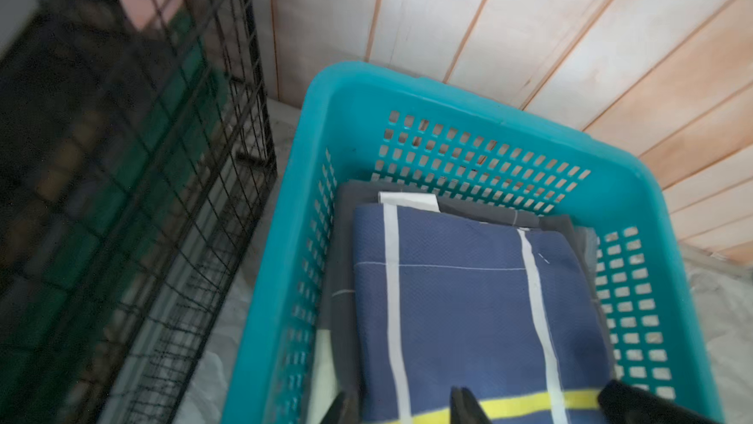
Prompt: Before grasping the basket at <444, 93>, does the gripper need to go left? Answer yes or no.
Response: No.

Prompt: Given the gripper's current pointing direction, how far ahead of the fingertips is the pillowcase at <466, 320>? Roughly is fine.
Response: 0.06 m.

Prompt: Ignoring left-right and up-down, how far ahead of the fingers along the gripper's pointing direction is the basket at <444, 93>? Roughly is fine.
Response: 0.12 m.

Prompt: How far is the pillowcase at <466, 320> laterally from where the fingertips are? Roughly is fine.
Response: Right 0.03 m.

Prompt: vertical gripper-frame offset to the basket at <444, 93>? Roughly is fine.
Response: Up 0.08 m.

